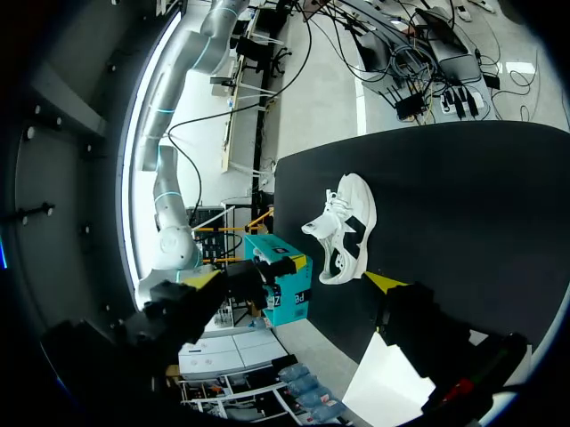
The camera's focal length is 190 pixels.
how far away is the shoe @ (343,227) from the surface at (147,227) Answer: 3.5 m
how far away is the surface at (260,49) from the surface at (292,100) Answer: 1.2 m
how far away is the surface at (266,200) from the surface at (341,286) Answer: 2.4 m
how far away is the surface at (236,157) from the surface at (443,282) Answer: 3.5 m
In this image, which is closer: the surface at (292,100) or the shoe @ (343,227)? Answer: The shoe @ (343,227)
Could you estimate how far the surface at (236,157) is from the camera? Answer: 3.3 m
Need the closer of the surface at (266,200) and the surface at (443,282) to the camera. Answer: The surface at (443,282)
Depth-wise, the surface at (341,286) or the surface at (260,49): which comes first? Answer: The surface at (341,286)
